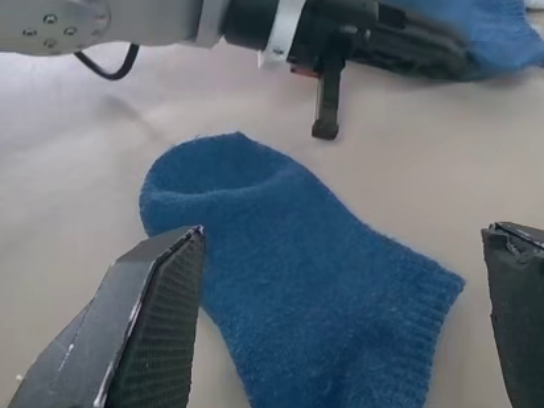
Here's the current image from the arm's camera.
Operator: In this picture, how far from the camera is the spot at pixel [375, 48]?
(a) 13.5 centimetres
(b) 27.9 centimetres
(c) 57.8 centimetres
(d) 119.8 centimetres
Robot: b
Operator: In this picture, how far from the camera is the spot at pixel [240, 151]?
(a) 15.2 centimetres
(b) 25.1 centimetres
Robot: b
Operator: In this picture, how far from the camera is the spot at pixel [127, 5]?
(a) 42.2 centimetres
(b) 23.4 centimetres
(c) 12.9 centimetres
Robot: b
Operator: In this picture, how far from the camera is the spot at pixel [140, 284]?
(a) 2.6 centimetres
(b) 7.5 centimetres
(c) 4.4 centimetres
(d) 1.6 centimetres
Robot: b
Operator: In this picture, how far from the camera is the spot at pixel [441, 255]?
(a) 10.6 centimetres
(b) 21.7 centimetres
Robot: b
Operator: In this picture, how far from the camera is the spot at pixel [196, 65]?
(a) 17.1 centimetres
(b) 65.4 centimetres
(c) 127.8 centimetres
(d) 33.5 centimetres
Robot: d
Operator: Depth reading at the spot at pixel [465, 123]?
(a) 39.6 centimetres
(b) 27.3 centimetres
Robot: b
